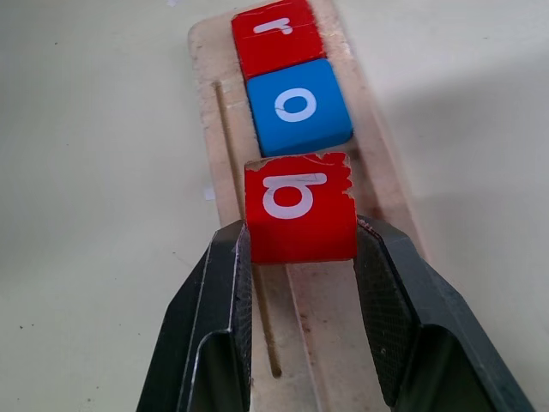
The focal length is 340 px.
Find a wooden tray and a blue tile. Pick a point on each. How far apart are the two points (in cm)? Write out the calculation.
Wooden tray: pixel (311, 356), depth: about 10.1 cm
Blue tile: pixel (296, 100), depth: about 12.1 cm
Gap in the image plane: about 8.3 cm
Depth gap = 12.1 - 10.1 = 2.0 cm
Straight-line distance = sqrt(gap in the image plane^2 + depth gap^2) = sqrt(8.3^2 + 2.0^2) = 8.5 cm
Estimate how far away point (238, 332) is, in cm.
6.2
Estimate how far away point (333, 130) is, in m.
0.117
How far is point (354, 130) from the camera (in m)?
0.119
